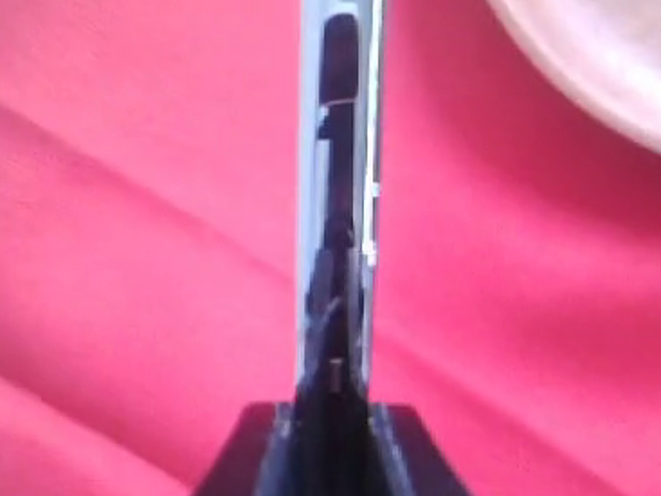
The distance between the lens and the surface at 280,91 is 20.3 cm.
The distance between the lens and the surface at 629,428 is 19.6 cm.
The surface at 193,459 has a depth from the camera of 21.0 cm.
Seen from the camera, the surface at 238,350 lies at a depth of 20.7 cm.
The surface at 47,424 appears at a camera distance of 21.5 cm.
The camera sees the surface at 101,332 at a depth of 21.1 cm.
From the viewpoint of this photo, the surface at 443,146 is 19.8 cm away.
